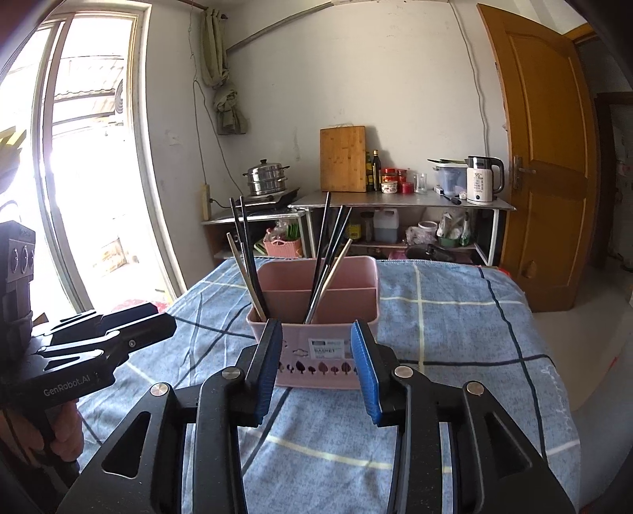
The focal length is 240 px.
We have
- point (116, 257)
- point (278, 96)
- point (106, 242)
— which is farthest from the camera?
point (116, 257)

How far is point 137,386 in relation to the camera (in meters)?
0.282

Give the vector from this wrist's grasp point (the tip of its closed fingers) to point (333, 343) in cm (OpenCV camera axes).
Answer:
(1.8, 4.6, 12.0)

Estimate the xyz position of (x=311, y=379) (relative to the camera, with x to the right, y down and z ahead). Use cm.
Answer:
(-0.4, 14.4, 28.5)

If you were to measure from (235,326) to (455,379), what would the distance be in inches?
14.35

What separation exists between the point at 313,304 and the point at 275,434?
15.8cm

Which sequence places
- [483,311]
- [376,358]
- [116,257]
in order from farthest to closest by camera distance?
[116,257] > [483,311] > [376,358]

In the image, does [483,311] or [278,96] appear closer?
[483,311]

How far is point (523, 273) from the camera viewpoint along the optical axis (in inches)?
41.96

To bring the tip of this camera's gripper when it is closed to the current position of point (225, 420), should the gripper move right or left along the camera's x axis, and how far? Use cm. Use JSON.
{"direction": "left", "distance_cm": 2.6}

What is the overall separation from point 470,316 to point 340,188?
1.309 metres

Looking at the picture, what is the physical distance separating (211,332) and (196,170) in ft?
4.356

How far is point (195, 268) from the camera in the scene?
145.9cm

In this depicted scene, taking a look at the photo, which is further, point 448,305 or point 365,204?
point 365,204

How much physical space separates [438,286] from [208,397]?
480 millimetres

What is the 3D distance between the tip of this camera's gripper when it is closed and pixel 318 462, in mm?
175

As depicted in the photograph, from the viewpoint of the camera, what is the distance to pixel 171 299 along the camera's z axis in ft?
4.768

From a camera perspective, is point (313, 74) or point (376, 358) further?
point (313, 74)

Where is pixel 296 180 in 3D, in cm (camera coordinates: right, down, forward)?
(-13.4, -60.2, 165.7)

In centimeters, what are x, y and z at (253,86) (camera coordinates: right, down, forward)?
(-45.9, -132.9, 140.4)

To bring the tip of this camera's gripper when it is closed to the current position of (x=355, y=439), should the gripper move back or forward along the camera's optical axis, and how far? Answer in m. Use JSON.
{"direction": "forward", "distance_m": 0.080}

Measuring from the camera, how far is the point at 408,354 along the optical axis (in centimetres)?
30.8

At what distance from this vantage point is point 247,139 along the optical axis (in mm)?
1609

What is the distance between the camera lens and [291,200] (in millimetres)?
1557

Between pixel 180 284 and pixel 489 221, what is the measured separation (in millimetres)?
1936

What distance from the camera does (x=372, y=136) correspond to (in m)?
1.372

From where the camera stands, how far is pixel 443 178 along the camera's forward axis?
3.860 feet
